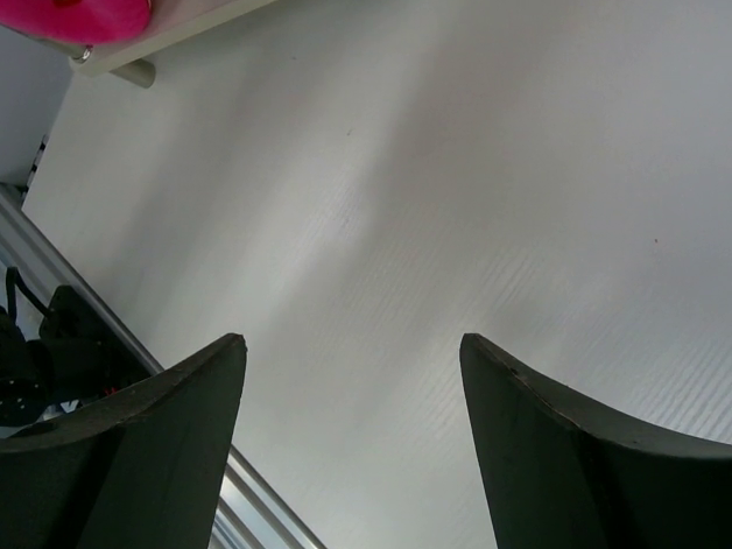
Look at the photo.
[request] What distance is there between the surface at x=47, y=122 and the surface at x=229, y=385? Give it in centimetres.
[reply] ~58.7 centimetres
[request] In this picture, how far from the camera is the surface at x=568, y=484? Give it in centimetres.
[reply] ~7.4 centimetres
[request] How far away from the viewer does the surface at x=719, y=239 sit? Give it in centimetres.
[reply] ~24.6 centimetres
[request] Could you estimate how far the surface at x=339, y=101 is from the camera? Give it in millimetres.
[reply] ~352 millimetres
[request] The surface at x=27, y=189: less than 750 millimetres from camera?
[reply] Yes
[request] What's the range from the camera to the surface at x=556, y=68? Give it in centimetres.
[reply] ~28.4 centimetres
